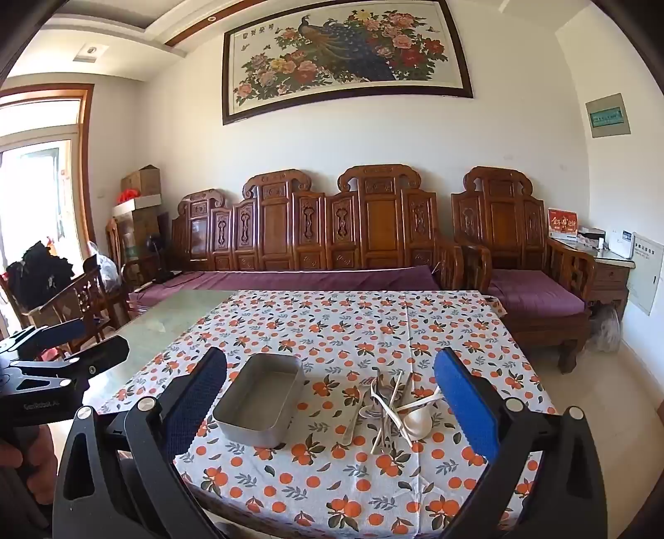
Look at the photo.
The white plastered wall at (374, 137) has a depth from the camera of 144 cm.
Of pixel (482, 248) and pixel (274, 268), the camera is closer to pixel (482, 248).
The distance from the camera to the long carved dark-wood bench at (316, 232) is 163 cm.
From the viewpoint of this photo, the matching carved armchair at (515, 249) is 131 cm away.
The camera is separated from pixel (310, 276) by 152 cm.
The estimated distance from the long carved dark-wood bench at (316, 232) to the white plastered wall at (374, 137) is 74 cm.
